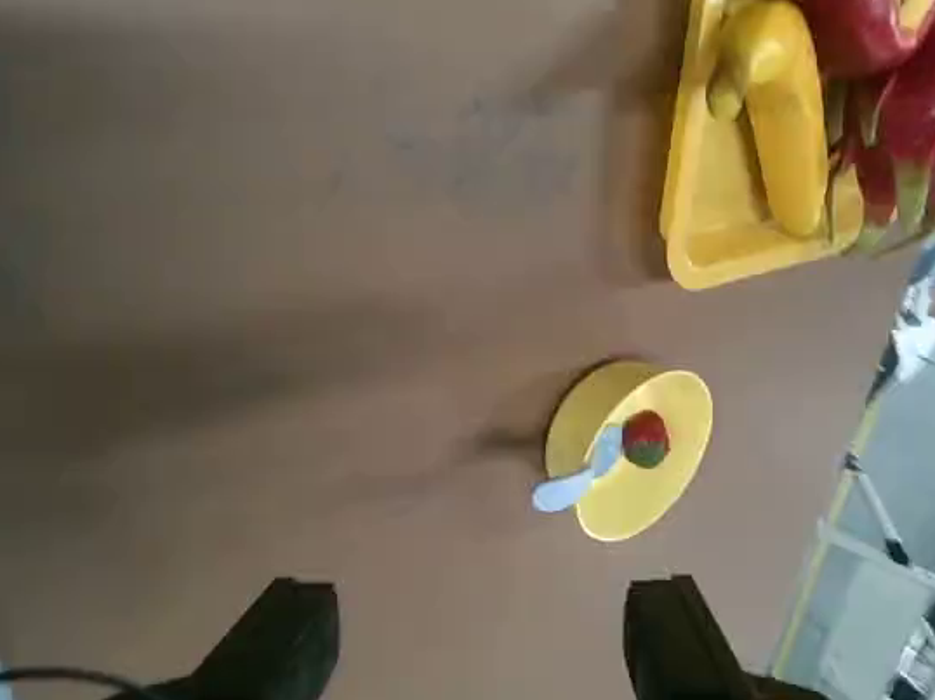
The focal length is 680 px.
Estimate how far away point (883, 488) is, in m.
3.730
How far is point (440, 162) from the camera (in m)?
0.301
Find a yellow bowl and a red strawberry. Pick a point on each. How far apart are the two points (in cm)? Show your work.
Yellow bowl: pixel (668, 464), depth ~ 45.8 cm
Red strawberry: pixel (647, 438), depth ~ 44.3 cm
Difference across the image ~ 2.6 cm
Depth difference = 45.8 - 44.3 = 1.5 cm
Total distance = sqrt(difference across the image**2 + depth difference**2) = sqrt(2.6**2 + 1.5**2) = 3.0 cm
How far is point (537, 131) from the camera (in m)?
0.326
